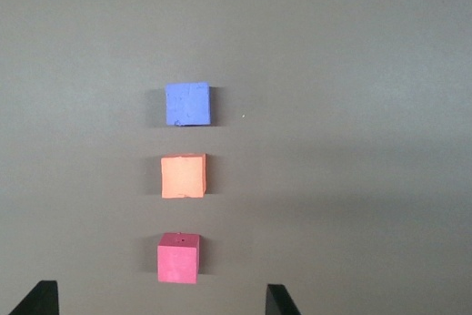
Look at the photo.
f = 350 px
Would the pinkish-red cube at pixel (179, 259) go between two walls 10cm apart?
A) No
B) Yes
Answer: B)
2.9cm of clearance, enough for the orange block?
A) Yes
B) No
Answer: B)
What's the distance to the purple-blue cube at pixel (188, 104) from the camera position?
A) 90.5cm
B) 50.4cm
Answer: B)
